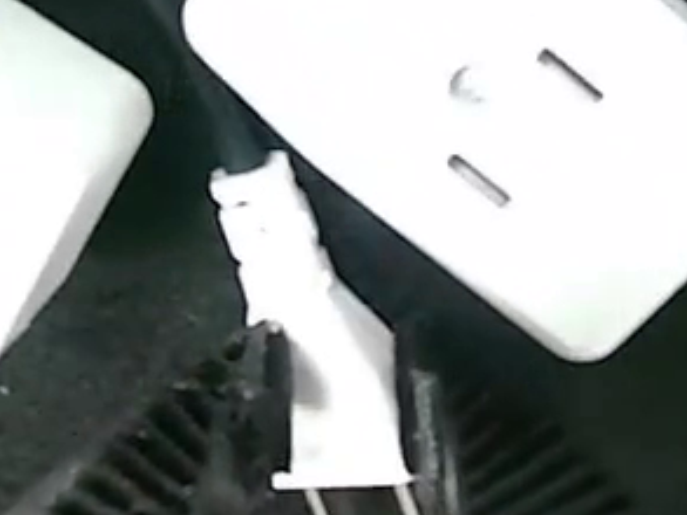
Question: I'd like the distance from the camera to the two-prong plug seen at x=345, y=406. (Unit: cm) Number only.
Answer: 11.9

Question: In this picture, how far from the camera is the spot at pixel x=233, y=193 (cm)? Number only.
Answer: 11.2

Question: From where the camera stands, is the spot at pixel x=505, y=33 or the spot at pixel x=631, y=382 closer?
Answer: spot at pixel x=505, y=33

Question: Which sits closer to the camera, the spot at pixel x=92, y=474 or the spot at pixel x=90, y=380, in this frame?
Answer: spot at pixel x=92, y=474

Question: What's the range from the camera to the spot at pixel x=198, y=43 (cm)? Number only.
Answer: 8.5

Question: Depth reading at the spot at pixel x=19, y=71 (cm)? Number only.
Answer: 9.3

